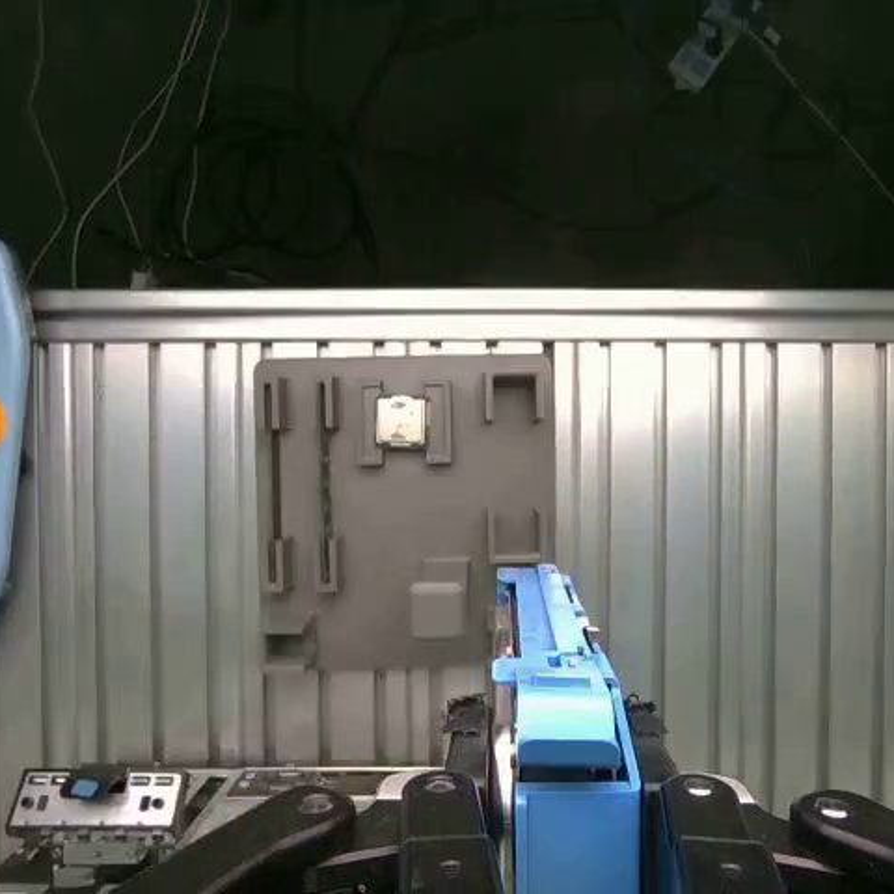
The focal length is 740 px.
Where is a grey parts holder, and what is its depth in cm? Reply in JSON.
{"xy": [406, 466], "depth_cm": 51.0}
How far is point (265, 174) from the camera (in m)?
1.340
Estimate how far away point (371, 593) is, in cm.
51.4
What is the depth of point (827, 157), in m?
1.353
